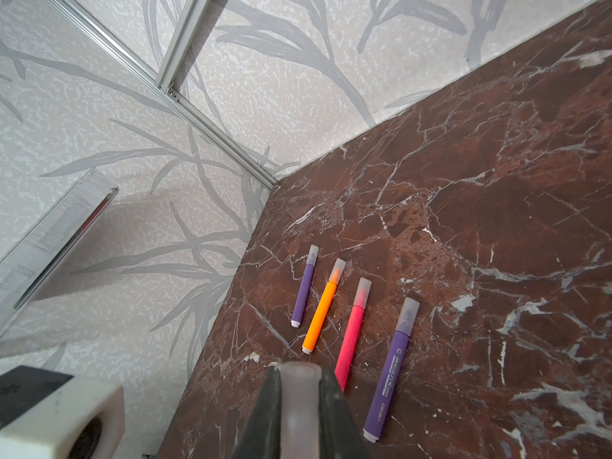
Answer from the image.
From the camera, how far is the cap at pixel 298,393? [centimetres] The cap at pixel 298,393 sits about 7.8 cm away.
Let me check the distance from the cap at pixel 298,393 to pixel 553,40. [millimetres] roughly 499 mm
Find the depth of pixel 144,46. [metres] Approximately 0.615 m.
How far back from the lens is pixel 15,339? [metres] Somewhere near 0.450 m.
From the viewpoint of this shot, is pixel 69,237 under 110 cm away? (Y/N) Y
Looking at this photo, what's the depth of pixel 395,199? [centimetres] Somewhere near 39.8 cm.
